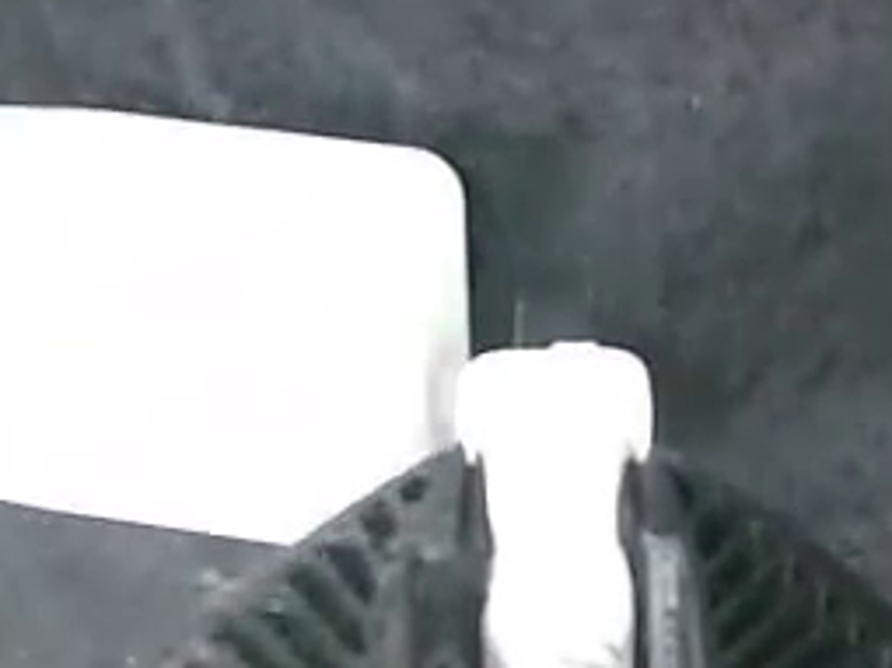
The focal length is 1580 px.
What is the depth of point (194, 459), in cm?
12.8
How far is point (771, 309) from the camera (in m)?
0.13
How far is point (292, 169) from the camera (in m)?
0.12
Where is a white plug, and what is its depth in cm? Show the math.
Location: (187, 327)
Edges: (93, 517), (140, 118)
Size in the image = sqrt((140 - 93)^2 + (517 - 118)^2) = 402 px
Real size ≈ 3.3 cm
Depth = focal length * real size / size in the image = 1580 * 3.3 / 402 = 13.0 cm
